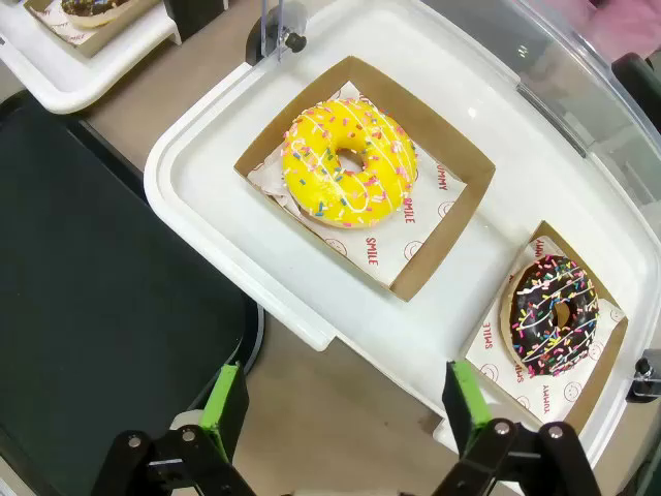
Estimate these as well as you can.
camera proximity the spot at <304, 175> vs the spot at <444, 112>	spot at <304, 175>
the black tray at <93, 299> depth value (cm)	24.1
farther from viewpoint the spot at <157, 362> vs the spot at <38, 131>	spot at <38, 131>
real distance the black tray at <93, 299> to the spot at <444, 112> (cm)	29.4
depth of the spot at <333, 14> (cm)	26.3
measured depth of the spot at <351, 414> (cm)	22.7
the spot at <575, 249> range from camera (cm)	24.5
